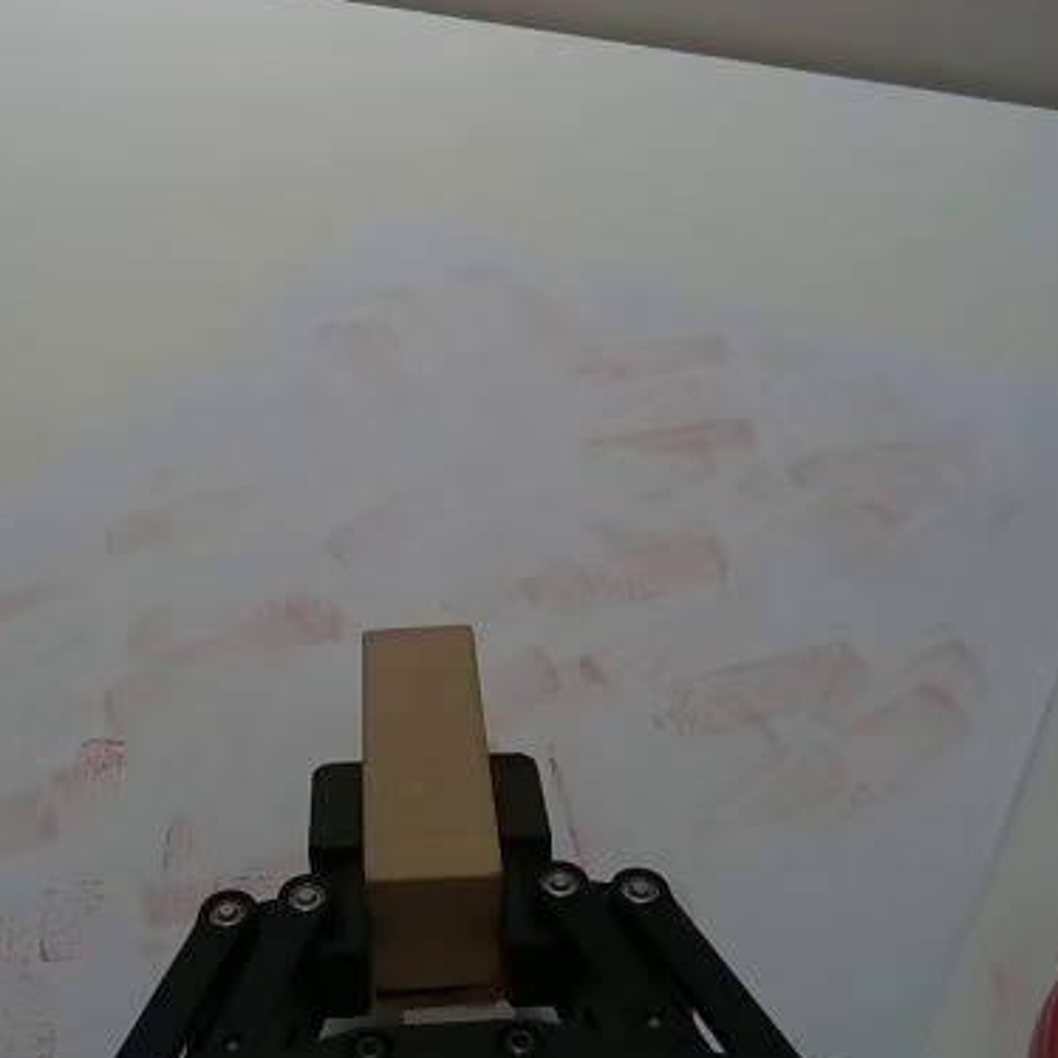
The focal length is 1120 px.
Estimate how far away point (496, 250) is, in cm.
31.8
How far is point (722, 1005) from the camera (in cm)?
12.6
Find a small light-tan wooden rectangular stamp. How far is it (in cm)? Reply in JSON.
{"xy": [428, 736], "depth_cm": 16.2}
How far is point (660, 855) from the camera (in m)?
0.180
